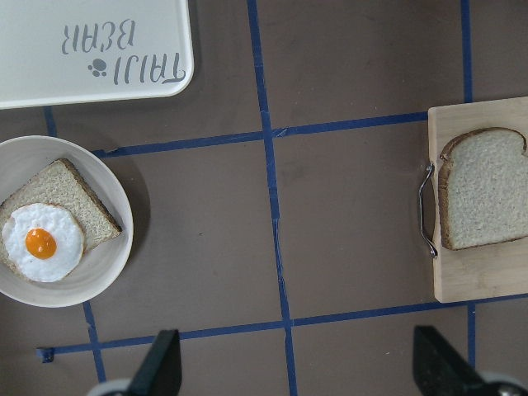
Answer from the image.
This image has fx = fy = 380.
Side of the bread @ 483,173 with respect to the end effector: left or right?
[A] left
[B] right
[B]
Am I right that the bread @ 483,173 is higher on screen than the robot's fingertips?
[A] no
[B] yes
[B]
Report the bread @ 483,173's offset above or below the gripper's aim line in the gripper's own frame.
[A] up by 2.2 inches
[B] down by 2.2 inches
[A]
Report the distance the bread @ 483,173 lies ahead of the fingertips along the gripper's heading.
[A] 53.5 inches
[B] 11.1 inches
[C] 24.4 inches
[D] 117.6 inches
[B]
